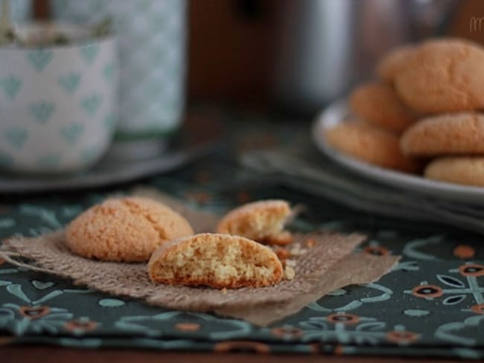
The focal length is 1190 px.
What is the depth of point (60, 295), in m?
0.533
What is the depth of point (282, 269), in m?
0.546
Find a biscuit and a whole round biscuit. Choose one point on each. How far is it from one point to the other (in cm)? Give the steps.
Biscuit: at (215, 262), depth ≈ 53.8 cm
Whole round biscuit: at (125, 230), depth ≈ 56.5 cm
Difference in the image plane ≈ 4.5 cm
Depth difference = 56.5 − 53.8 = 2.7 cm
Straight-line distance = √(difference in the image plane² + depth difference²) = √(4.5² + 2.7²) = 5.2 cm
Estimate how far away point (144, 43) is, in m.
0.721
